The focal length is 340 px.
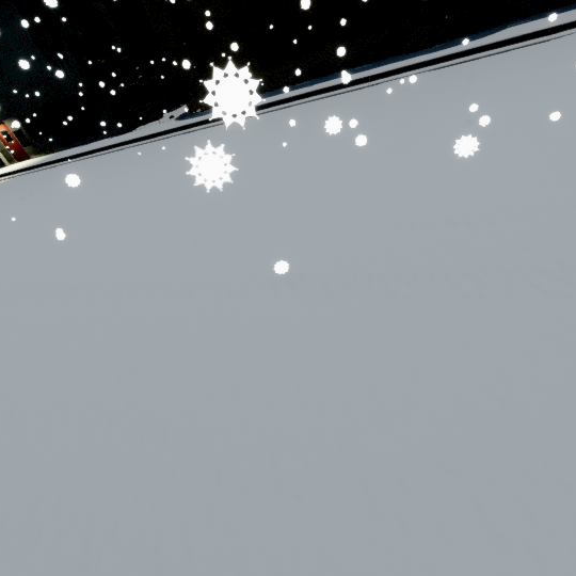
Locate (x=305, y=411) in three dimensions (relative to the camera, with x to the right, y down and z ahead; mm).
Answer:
(139, 981, 2796)

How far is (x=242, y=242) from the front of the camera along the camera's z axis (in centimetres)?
525

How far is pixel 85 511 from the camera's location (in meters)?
2.65

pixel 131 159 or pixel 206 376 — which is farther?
pixel 131 159

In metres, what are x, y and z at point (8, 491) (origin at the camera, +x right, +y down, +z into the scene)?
(-2.41, 1.74, 2.98)

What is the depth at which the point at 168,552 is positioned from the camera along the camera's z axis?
90.3 inches

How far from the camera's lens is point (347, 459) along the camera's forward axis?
2.42m

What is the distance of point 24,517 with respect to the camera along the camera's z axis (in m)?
2.75

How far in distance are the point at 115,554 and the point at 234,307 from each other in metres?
2.36

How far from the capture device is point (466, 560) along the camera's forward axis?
188cm

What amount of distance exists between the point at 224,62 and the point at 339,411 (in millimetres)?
16740

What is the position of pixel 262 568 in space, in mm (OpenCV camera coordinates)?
(-150, 1641, 2086)

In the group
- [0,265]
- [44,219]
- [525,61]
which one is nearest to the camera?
[0,265]

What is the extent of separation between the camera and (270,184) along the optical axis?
22.6ft

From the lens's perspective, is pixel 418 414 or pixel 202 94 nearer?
pixel 418 414

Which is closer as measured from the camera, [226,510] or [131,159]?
[226,510]

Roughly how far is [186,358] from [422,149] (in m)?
5.34

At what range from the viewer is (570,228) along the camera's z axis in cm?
351

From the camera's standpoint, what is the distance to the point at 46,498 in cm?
284

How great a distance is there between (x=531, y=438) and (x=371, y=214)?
3.27m

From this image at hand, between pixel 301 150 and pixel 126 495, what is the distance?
7.36 m

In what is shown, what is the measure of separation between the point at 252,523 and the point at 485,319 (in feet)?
7.87

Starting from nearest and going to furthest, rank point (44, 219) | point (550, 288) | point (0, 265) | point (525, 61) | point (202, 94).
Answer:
point (550, 288) → point (0, 265) → point (525, 61) → point (44, 219) → point (202, 94)
